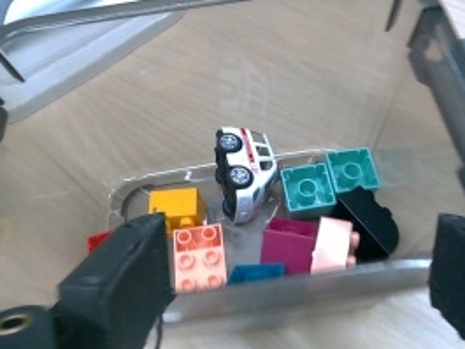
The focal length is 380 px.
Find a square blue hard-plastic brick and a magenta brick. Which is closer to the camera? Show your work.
Square blue hard-plastic brick: pixel (306, 183), depth ≈ 26.3 cm
Magenta brick: pixel (288, 242), depth ≈ 23.4 cm
Depths: 23.4 < 26.3
Closer: magenta brick
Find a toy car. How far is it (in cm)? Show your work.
Pixel: (246, 170)
Edge pixels: (246, 128), (246, 221)
Apparent span = 221 − 128 = 93 px
Actual span ≈ 6.4 cm
Depth = focal length × actual span / apparent span = 380 × 6.4 / 93 = 26.2 cm
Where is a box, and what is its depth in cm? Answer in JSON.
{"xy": [339, 74], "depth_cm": 24.2}
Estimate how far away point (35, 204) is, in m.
0.225
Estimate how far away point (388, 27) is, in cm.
20.5
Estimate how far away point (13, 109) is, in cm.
20.6
